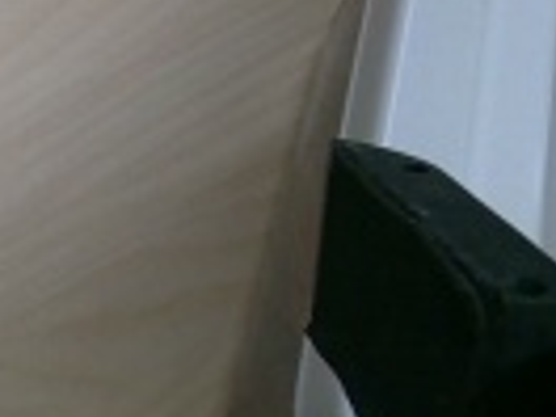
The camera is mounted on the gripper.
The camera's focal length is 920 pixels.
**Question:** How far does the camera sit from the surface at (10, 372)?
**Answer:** about 25.9 cm

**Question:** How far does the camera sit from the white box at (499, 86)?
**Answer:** about 18.7 cm

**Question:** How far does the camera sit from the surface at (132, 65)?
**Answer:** about 30.9 cm

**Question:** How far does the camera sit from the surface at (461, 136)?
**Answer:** about 17.9 cm

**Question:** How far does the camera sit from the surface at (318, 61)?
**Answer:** about 33.5 cm

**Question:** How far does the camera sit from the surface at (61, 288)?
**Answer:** about 27.2 cm

